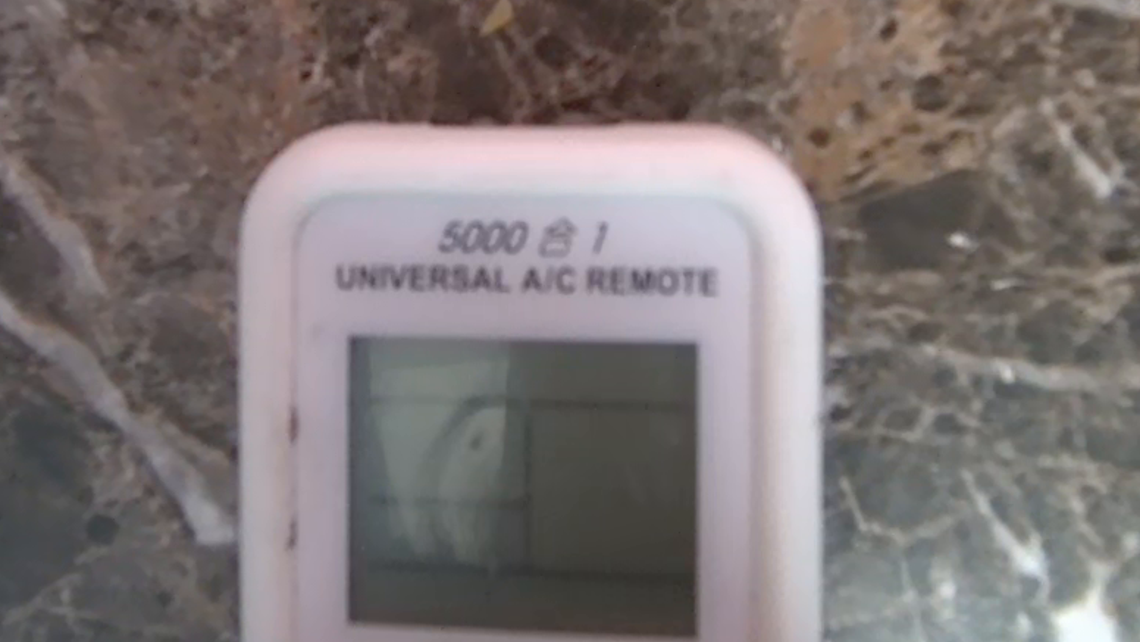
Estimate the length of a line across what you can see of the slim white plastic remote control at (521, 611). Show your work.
Actual size ≈ 4.7 cm
Edge pixels: (241, 611), (819, 611)
Apparent size = 819 − 241 = 578 px
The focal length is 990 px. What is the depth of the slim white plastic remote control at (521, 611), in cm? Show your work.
Distance from the camera = focal length × actual size ÷ apparent size = 990 × 4.7 ÷ 578 = 8.1 cm
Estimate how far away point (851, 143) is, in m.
0.10
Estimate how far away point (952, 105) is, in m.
0.10
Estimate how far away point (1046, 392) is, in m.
0.10
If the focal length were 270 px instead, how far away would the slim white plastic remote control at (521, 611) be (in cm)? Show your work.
Distance from the camera = focal length × actual size ÷ apparent size = 270 × 4.7 ÷ 578 = 2.2 cm
